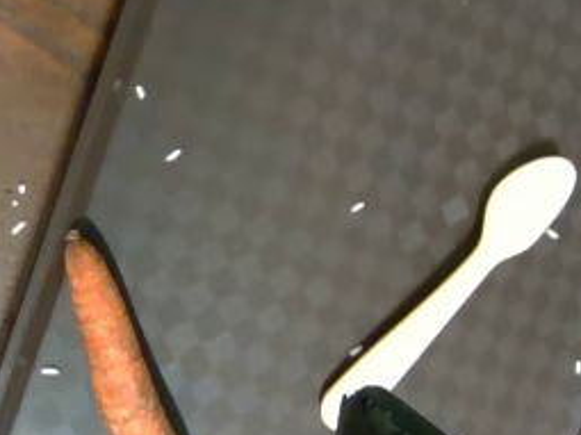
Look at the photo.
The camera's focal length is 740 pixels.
Could you estimate how far the point at <201, 103> is from the camera?
A. 7.5in
B. 4.7in
C. 11.7in
D. 3.0in
C
Depth estimate for the point at <263, 260>, please.
A. 17.8in
B. 12.6in
B
What's the distance from my viewpoint to the point at <547, 140>?
A. 30.3in
B. 62.0in
C. 14.8in
D. 7.2in
C
